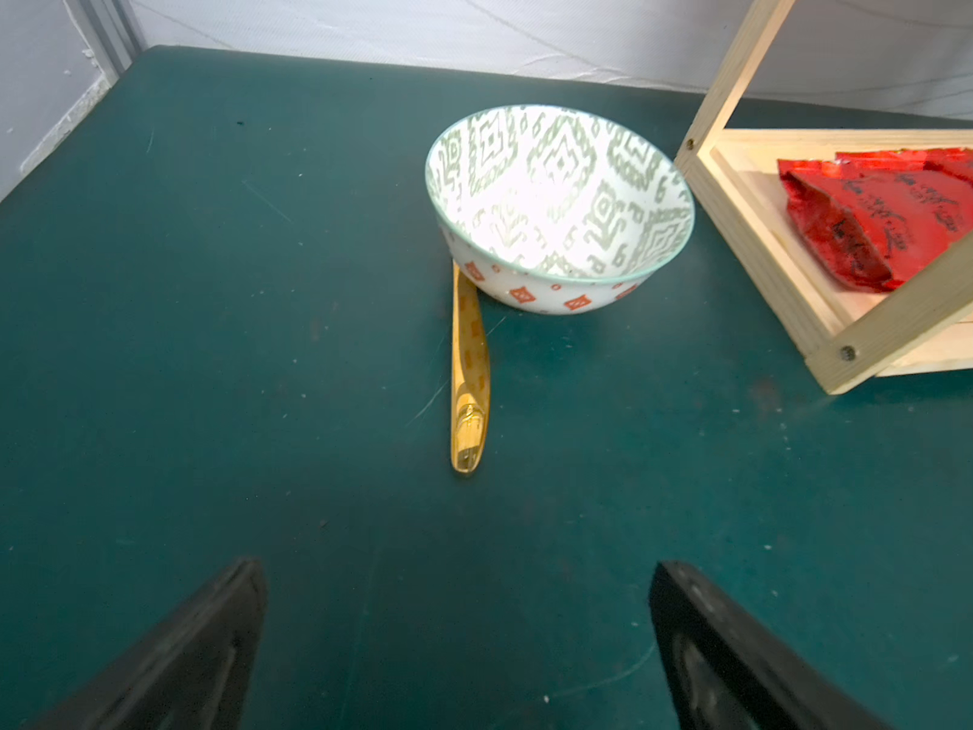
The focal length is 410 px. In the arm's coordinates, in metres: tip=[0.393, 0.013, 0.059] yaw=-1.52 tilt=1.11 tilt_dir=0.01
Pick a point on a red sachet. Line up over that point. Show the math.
Red sachet: at (877, 221)
Where the gripper would land: (449, 611)
Offset right in the picture ≈ 0.228 m
Offset up in the picture ≈ 0.166 m
Picture right, in the arm's axes = (cos(yaw), sin(yaw)) = (cos(-1.52), sin(-1.52)) = (0.051, -0.999)
Picture up, in the arm's axes = (-sin(yaw), cos(yaw)) = (0.999, 0.051)
Move = offset right * picture right + offset up * picture up = 0.228 * (0.051, -0.999) + 0.166 * (0.999, 0.051) = (0.177, -0.219) m
New position = tip + move = (0.393, 0.013) + (0.177, -0.219) = (0.570, -0.206) m
Length of the move = sqrt(0.177^2 + (-0.219)^2) = 0.282 m
Lined up before moving (within 0.02 m)? 0.282 >= 0.02, so no
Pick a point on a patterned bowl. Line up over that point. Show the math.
Patterned bowl: at (560, 201)
Where the gripper would land: (449, 611)
Offset right in the picture ≈ 0.061 m
Offset up in the picture ≈ 0.187 m
Picture right, in the arm's axes = (cos(yaw), sin(yaw)) = (cos(-1.52), sin(-1.52)) = (0.051, -0.999)
Picture up, in the arm's axes = (-sin(yaw), cos(yaw)) = (0.999, 0.051)
Move = offset right * picture right + offset up * picture up = 0.061 * (0.051, -0.999) + 0.187 * (0.999, 0.051) = (0.190, -0.051) m
New position = tip + move = (0.393, 0.013) + (0.190, -0.051) = (0.583, -0.038) m
Length of the move = sqrt(0.190^2 + (-0.051)^2) = 0.197 m
Lined up before moving (within 0.02 m)? 0.197 >= 0.02, so no
